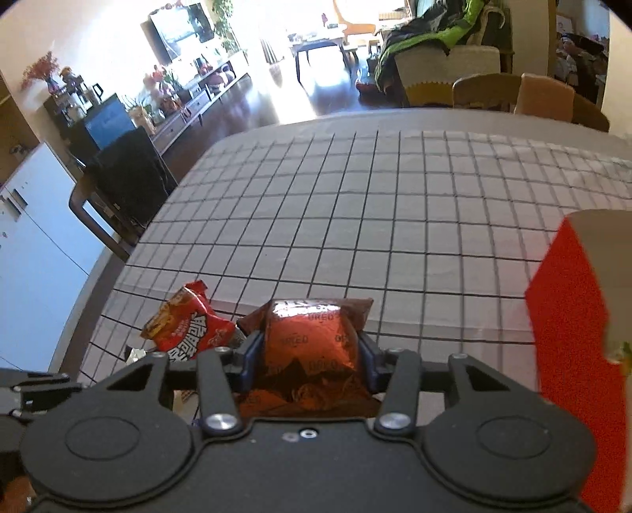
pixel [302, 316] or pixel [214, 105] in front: Pixel [302, 316].
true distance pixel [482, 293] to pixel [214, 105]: 382.8 cm.
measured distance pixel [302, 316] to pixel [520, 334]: 22.0 cm.
